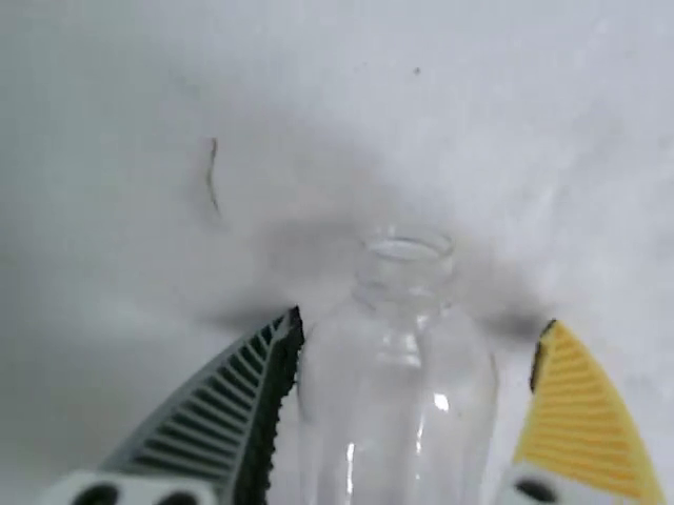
By my estimate, the surface at 615,68 is 10.6 cm from the camera.
The range from the camera to the surface at 647,114 is 10.9 cm.
Between the surface at 649,59 and the surface at 647,114, the distance is 1.2 cm.
In this image, the depth of the surface at 649,59 is roughly 10.5 cm.
Relative to the camera, the surface at 662,129 sits at a depth of 11.1 cm.
